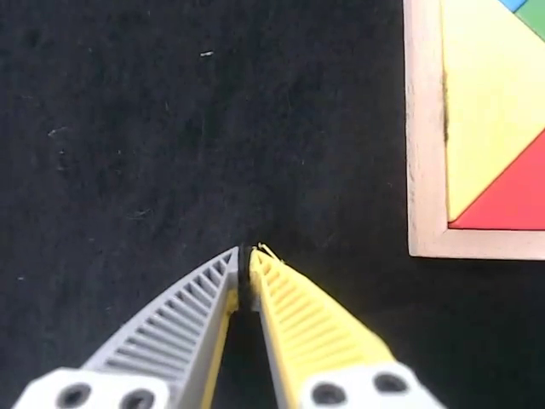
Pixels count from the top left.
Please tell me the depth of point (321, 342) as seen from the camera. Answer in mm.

90 millimetres

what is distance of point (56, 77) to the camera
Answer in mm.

146 millimetres

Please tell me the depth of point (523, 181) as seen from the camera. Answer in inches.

5.4 inches

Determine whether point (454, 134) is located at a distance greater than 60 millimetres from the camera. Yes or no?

yes

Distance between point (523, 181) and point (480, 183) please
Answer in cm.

1.5 centimetres

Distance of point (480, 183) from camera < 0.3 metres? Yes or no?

yes

